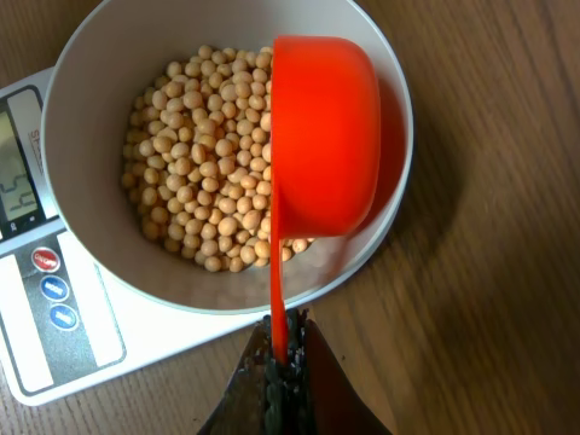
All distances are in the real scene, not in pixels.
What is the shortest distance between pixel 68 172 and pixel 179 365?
4.55 inches

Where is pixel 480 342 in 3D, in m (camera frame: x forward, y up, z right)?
(0.206, -0.064, 0.098)

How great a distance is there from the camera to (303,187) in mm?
114

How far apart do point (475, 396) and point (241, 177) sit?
0.163 metres

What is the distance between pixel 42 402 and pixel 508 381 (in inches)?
9.02

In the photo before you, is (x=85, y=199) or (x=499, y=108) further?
(x=499, y=108)

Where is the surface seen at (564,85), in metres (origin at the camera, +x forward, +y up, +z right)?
(0.223, 0.074, 0.153)

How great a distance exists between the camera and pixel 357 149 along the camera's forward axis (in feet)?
0.372

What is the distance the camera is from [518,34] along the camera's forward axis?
0.225m

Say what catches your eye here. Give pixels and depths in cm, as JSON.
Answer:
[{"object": "orange scoop", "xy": [325, 134], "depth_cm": 11.1}, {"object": "scale", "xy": [50, 315], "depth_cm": 17.9}, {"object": "white bowl", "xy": [91, 77], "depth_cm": 13.5}]

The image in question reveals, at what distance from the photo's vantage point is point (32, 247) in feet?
0.598

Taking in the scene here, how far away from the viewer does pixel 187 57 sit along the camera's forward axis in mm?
163

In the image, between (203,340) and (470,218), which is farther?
(470,218)

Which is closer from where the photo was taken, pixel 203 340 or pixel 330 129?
pixel 330 129

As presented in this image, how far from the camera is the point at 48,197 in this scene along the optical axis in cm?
18.3

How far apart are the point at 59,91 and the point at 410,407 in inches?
8.20

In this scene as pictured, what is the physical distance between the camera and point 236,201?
0.520ft

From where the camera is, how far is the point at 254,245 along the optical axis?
159 millimetres
